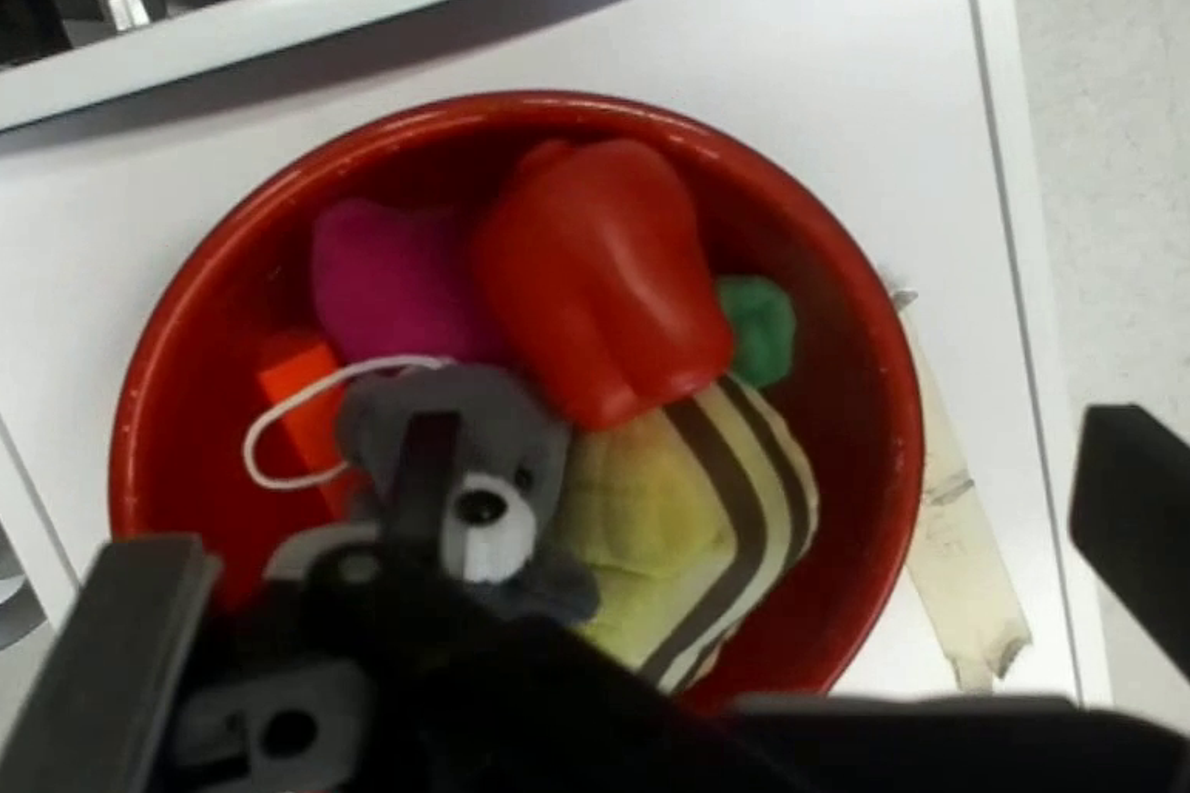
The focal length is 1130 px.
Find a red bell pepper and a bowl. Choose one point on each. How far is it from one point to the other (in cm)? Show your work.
Red bell pepper: at (605, 281), depth ~ 19.0 cm
Bowl: at (866, 443), depth ~ 23.5 cm
Difference in the image plane ~ 6.4 cm
Depth difference = 23.5 - 19.0 = 4.5 cm
Distance = sqrt(difference in the image plane**2 + depth difference**2) = sqrt(6.4**2 + 4.5**2) = 7.8 cm
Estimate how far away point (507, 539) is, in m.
0.186
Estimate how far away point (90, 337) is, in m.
0.252
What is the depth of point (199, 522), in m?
0.228
